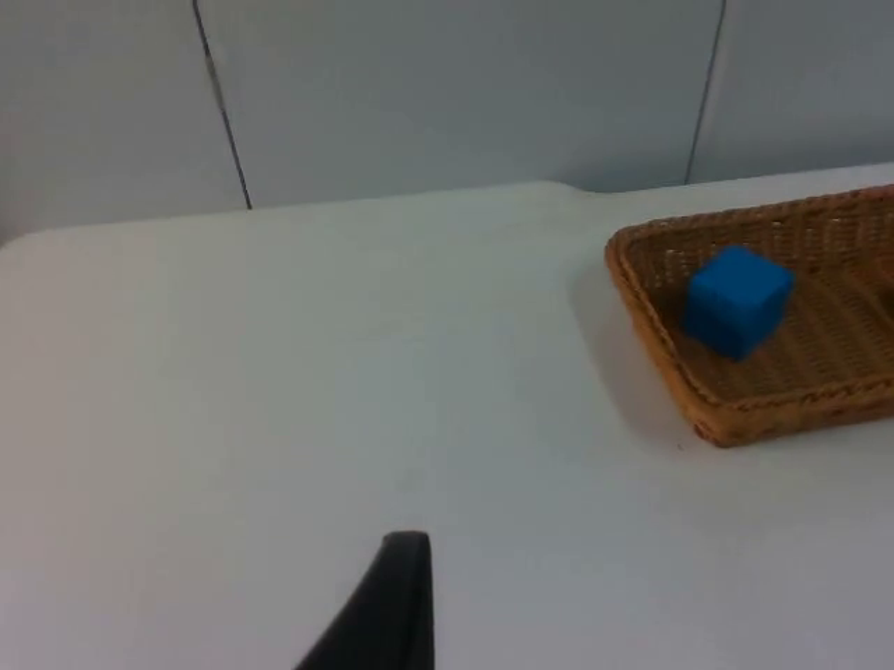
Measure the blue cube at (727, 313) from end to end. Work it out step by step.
Real size: about 7.2 cm
Edges: (710, 348), (759, 254)
Size in pixels = sqrt((759 - 710)^2 + (348 - 254)^2) = 106 px
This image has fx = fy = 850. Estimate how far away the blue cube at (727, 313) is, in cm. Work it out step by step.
Distance = focal length * real size / size in pixels = 850 * 7.2 / 106 = 57.7 cm
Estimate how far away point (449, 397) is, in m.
0.597
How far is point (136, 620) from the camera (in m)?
0.486
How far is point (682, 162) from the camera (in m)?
0.773
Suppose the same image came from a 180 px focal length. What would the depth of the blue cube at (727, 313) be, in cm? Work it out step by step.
Distance = focal length * real size / size in pixels = 180 * 7.2 / 106 = 12.2 cm
